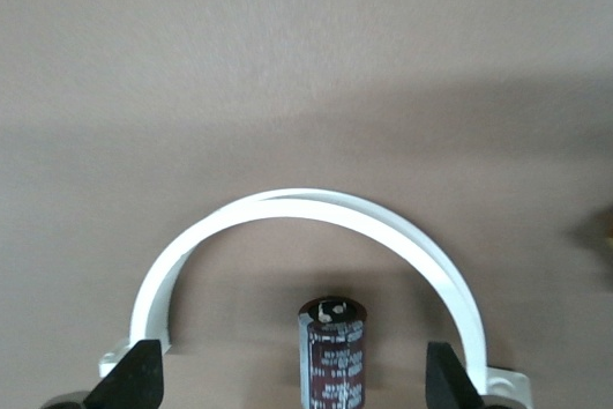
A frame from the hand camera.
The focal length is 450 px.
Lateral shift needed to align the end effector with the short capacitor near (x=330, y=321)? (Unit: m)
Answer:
0.014 right
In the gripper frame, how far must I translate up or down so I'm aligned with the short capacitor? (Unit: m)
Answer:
0.007 up
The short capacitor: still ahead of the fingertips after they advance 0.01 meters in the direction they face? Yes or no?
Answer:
Yes
